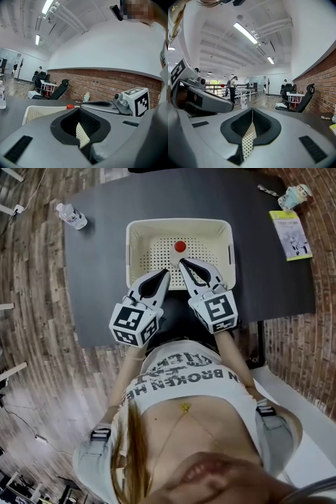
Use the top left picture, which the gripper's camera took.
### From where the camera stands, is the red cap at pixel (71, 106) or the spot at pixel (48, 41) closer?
red cap at pixel (71, 106)

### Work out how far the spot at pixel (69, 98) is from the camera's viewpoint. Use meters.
1.269

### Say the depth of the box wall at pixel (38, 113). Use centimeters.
18.6

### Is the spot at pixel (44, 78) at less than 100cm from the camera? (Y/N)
N.

